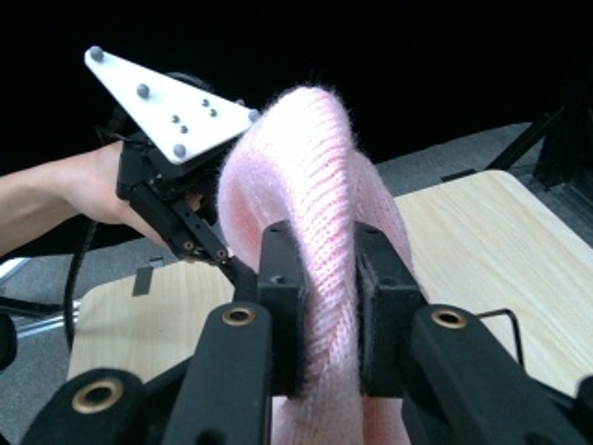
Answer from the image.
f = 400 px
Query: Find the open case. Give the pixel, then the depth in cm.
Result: This photo doesn't show any open case.
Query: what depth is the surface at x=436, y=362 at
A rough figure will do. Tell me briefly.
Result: I'd estimate 6 cm.
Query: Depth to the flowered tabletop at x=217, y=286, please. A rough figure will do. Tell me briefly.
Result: I can't spot any flowered tabletop.
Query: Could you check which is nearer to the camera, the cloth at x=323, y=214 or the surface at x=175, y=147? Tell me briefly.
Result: The cloth at x=323, y=214 is nearer the lens.
